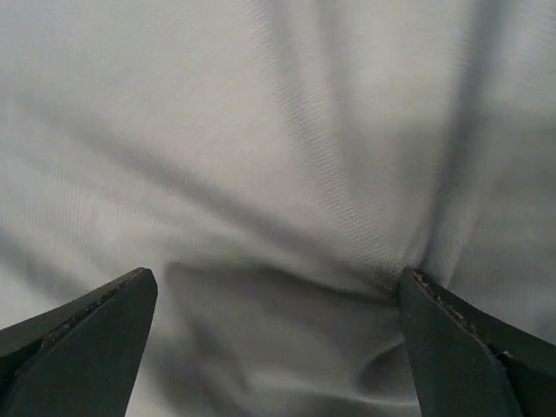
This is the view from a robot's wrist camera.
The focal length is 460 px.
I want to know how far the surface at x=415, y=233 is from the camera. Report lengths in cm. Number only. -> 14.2
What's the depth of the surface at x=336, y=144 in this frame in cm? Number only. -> 14.1
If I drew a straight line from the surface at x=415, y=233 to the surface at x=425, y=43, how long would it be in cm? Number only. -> 5.6
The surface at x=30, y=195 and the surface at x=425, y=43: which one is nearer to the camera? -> surface at x=425, y=43
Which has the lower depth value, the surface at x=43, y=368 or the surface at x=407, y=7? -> surface at x=43, y=368
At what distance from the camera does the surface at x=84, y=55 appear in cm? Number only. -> 15.3
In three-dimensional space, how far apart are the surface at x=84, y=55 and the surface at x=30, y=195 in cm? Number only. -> 5.5
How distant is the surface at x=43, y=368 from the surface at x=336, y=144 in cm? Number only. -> 9.7
